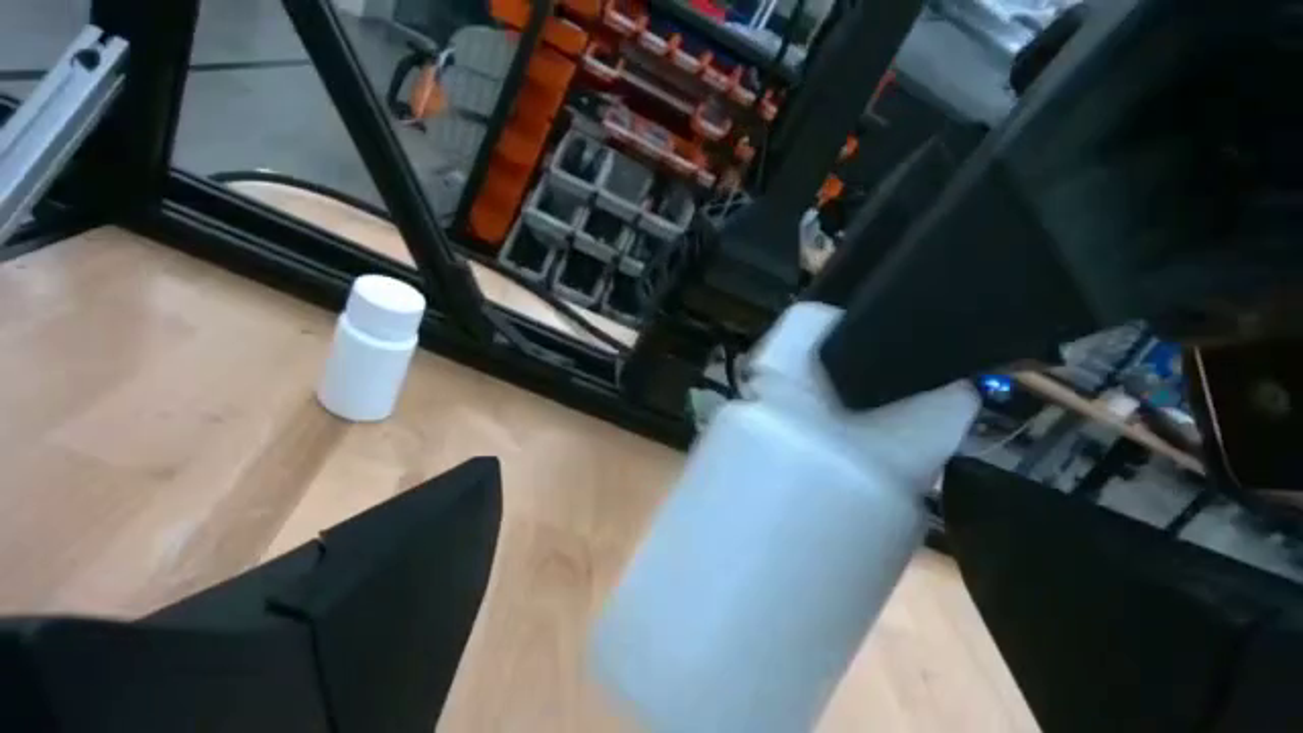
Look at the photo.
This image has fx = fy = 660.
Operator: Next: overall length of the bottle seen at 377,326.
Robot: I'd guess 0.077 metres.
